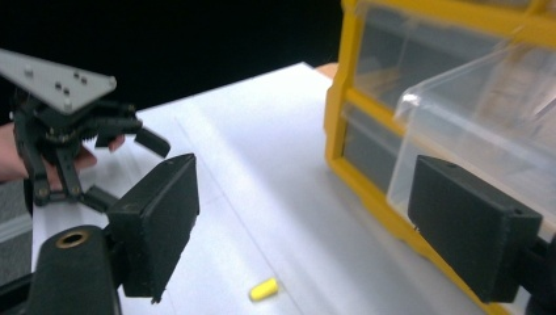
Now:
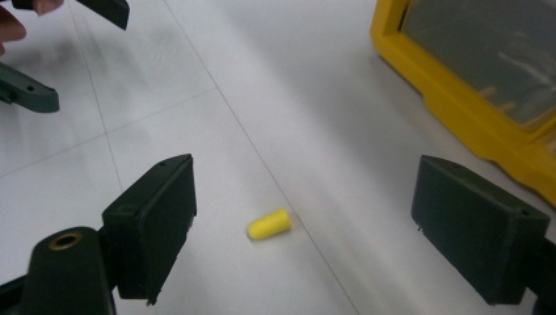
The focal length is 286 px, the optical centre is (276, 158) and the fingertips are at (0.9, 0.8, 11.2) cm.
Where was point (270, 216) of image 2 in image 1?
[264, 283]
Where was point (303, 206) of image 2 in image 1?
[286, 276]
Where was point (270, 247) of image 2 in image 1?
[265, 305]
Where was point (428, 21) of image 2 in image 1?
[360, 149]
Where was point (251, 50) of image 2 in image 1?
[246, 167]
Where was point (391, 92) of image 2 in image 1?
[341, 196]
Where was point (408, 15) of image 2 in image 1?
[346, 146]
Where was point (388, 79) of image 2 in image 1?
[339, 186]
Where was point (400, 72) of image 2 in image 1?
[345, 183]
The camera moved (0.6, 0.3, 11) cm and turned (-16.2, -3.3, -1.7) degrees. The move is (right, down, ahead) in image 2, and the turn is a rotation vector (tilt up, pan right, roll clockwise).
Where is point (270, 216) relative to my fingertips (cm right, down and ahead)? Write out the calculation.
Same point in image 1: (264, 283)
Lens distortion: small
With the camera's turn undone = (264, 283) rotated by (16.2, 3.3, 1.7) degrees = (279, 195)
Parallax in y = 195 - 216 = -21 px
Pixels from centre = 195 - 158 = 37 px
Depth = (focal length · move down - pixels from centre · move ahead) / parallax = (286 · 0.3 - 37 · 11) / (-21) = (85.8 - 407) / (-21) = -321.2 / (-21) = 15.3 cm
Right of the camera = (x - centre x) · depth / focal length = (270 - 276) · 15.3 / 286 = -0.3 cm
Down from the camera = (y - centre y) · depth / focal length = (216 - 158) · 15.3 / 286 = 3.1 cm
From the fingertips = (right, down, depth) - fingertips = (-0.3, 3.1, 15.3) - (0.9, 0.8, 11.2) = (-1.2, 2.3, 4.1) cm
Would closing now pinch that exact spot? no
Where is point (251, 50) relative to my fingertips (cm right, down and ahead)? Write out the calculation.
Same point in image 1: (246, 167)
Lens distortion: small
With the camera's turn undone = (246, 167) rotated by (16.2, 3.3, 1.7) degrees = (263, 84)
Parallax in y = 84 - 50 = 34 px
Pixels from centre = 84 - 158 = -74 px
Depth = (focal length · move down - pixels from centre · move ahead) / parallax = (286 · 0.3 - (-74) · 11) / 34 = (85.8 - (-814)) / 34 = 899.8 / 34 = 26.5 cm
Right of the camera = (x - centre x) · depth / focal length = (251 - 276) · 26.5 / 286 = -2.3 cm
Down from the camera = (y - centre y) · depth / focal length = (50 - 158) · 26.5 / 286 = -10.0 cm
From the fingertips = (right, down, depth) - fingertips = (-2.3, -10.0, 26.5) - (0.9, 0.8, 11.2) = (-3.2, -10.8, 15.3) cm
Would closing now pinch that exact spot? no
